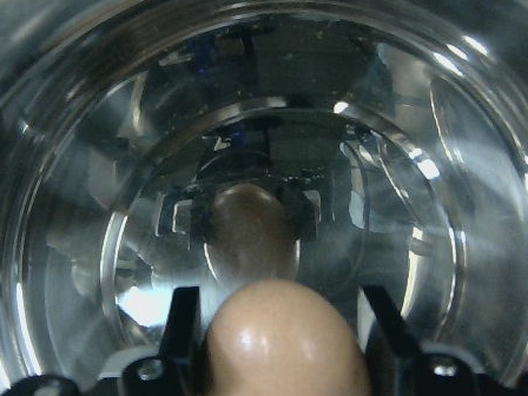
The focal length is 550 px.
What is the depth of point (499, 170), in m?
0.170
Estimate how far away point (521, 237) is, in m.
0.168
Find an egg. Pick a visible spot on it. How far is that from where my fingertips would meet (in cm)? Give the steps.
Where the fingertips would meet: pixel (278, 317), depth ≈ 16.0 cm
Egg: pixel (278, 344), depth ≈ 12.4 cm
Ahead = object depth - fingertip depth = 12.4 - 16.0 = -3.6 cm
Right of the fingertips ≈ -0.3 cm
Down from the fingertips ≈ -0.7 cm
Distance = √(ahead² + right² + down²) = √((-3.6)² + (-0.3)² + (-0.7)²) = 3.7 cm
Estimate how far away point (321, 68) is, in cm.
17.6
